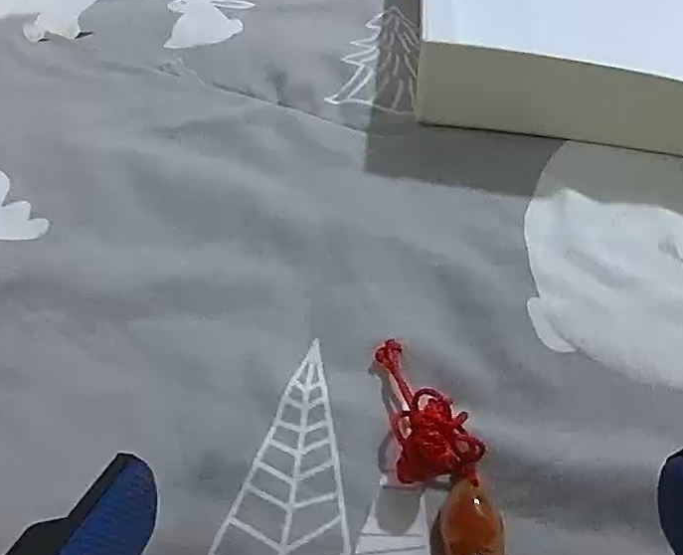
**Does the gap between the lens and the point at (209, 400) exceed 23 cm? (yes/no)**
no

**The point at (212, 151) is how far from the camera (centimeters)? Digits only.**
20.5

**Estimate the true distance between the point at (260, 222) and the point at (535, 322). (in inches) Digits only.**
3.4

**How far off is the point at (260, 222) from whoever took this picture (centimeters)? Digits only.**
18.5

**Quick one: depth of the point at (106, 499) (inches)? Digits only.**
3.8

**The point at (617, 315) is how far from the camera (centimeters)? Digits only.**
16.4

